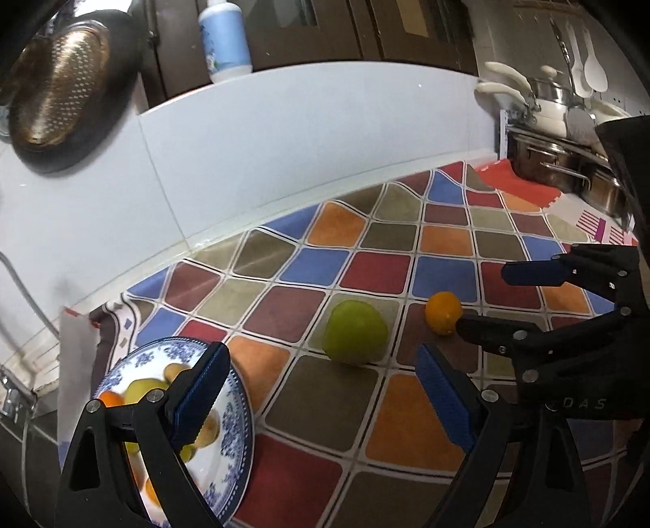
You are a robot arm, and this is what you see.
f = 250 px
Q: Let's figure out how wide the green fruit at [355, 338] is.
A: 4.6 centimetres
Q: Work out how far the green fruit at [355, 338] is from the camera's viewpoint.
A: 16.5 centimetres
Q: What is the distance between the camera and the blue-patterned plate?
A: 12.4 centimetres
